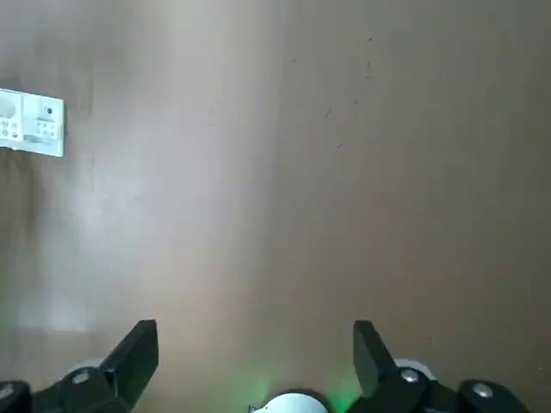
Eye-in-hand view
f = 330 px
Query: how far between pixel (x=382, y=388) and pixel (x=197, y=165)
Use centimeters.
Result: 52.9
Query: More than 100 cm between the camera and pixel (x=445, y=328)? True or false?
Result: false
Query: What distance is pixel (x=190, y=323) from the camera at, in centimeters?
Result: 65.0
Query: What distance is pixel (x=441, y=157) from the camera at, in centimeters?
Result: 55.2
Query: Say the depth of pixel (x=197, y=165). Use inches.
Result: 22.8
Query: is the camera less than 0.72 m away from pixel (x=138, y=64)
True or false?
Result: true
